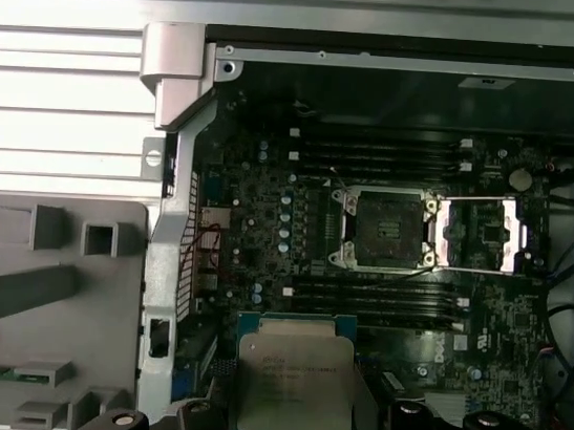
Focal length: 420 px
Operator: depth from camera for the spot at pixel (524, 149)
(in inches) No need to be exact. Reply in plain English.
Robot: Its depth is about 15 inches.
Operator: What's the distance between the spot at pixel (402, 95) and the spot at pixel (411, 85) in inches? No need to be exact. Reply in plain English.
Robot: About 1 inch, straight-line.
Operator: Can you tell how far the spot at pixel (413, 71) is from the camera in inches? No need to be exact. Reply in plain English.
Robot: Depth: 9 inches.
Operator: Tell me the distance from the viewpoint to the spot at pixel (553, 176). (in inches) No need to be exact. Reply in plain English.
Robot: Estimated at 15 inches.
Operator: I need to know which of the spot at pixel (458, 371) and the spot at pixel (111, 422) is farther from the camera. Reply in plain English.
Robot: The spot at pixel (458, 371) is the more distant one.
Operator: i need the depth for the spot at pixel (402, 95)
(in inches) No need to be exact. Reply in plain English.
Robot: 11 inches.
